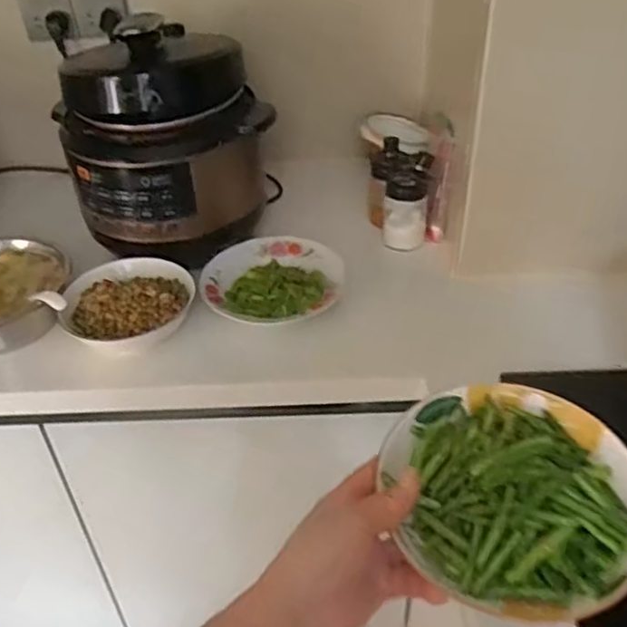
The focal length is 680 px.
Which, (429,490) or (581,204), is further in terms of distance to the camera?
(581,204)

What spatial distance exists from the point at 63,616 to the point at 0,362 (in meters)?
0.887

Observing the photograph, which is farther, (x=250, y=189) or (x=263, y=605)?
(x=250, y=189)

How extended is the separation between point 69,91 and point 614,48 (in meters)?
0.728

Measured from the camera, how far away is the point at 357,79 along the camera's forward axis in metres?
1.283

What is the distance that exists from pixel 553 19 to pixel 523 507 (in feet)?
2.370

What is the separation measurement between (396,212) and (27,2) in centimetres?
66.9

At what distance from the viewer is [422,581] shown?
0.430 m

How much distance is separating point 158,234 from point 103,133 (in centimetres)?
14.8

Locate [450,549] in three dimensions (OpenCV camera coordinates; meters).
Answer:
(0.088, 0.152, 0.436)

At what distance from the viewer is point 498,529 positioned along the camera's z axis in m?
0.428

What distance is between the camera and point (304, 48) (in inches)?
50.15

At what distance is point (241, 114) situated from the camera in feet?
3.117

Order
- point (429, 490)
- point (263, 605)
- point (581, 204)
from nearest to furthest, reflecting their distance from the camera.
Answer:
point (263, 605) < point (429, 490) < point (581, 204)

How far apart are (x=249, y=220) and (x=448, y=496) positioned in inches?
25.61

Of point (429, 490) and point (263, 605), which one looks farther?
point (429, 490)

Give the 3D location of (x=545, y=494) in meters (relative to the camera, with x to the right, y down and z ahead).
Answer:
(0.149, 0.116, 0.438)

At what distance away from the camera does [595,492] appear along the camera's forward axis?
17.26 inches

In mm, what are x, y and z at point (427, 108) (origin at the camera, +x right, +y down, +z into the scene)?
(203, -367, 1234)

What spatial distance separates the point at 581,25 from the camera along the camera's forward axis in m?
0.914

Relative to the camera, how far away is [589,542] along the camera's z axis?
431mm

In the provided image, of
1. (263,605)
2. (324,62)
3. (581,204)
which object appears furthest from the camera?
(324,62)

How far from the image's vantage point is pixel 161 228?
3.044ft
